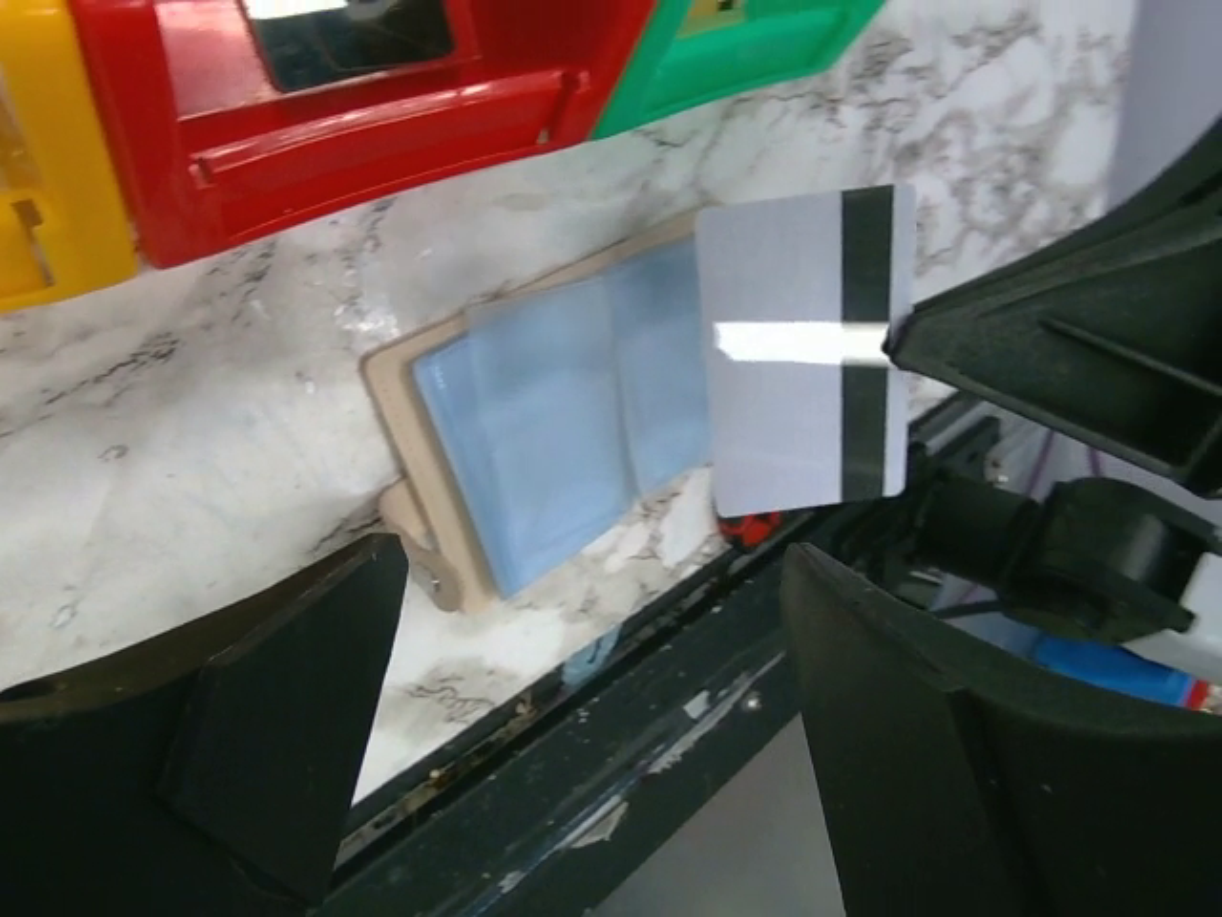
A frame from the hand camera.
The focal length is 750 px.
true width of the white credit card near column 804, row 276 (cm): 4.6
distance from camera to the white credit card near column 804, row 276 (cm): 18.9
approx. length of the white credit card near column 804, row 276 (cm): 8.2
